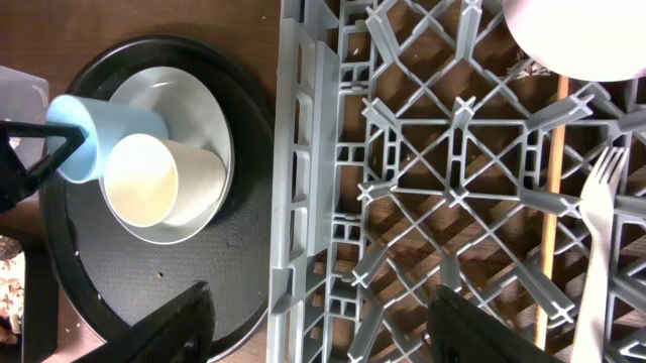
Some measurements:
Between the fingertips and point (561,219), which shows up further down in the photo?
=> the fingertips
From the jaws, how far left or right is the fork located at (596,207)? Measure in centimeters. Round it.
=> right by 18 centimeters
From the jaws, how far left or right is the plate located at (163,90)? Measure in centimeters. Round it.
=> left by 18 centimeters
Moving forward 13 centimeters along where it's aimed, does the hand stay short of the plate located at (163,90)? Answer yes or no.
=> yes
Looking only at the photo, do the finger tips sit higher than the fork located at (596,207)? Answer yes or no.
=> no
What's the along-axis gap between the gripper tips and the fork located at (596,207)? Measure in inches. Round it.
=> 5 inches
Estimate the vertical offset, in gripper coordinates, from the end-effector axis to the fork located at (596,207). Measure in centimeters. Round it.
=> down by 3 centimeters
